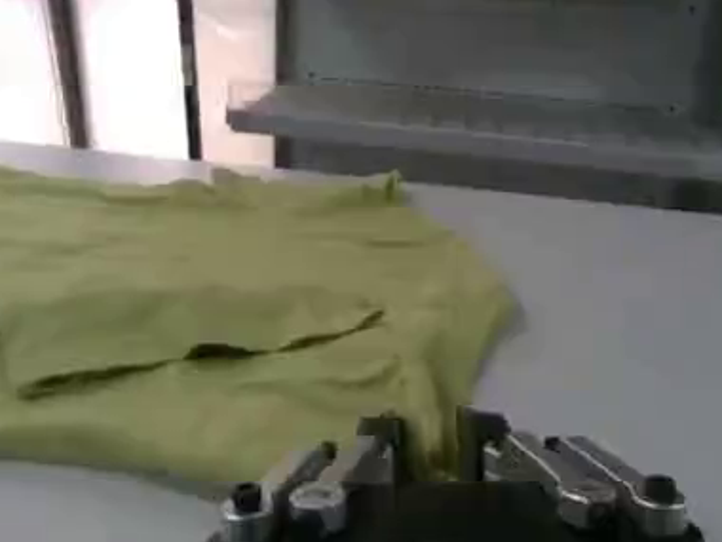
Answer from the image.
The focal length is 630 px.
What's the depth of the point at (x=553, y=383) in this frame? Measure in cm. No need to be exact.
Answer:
It's about 27 cm away.
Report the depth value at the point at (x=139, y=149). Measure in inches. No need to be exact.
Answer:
Around 74 in.
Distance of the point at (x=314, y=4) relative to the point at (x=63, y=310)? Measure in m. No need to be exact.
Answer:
Looks like 1.23 m.
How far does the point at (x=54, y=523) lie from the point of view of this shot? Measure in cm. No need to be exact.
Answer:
About 20 cm.
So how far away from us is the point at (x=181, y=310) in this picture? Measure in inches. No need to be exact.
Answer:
12 in from the camera.
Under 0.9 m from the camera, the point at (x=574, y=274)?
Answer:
Yes
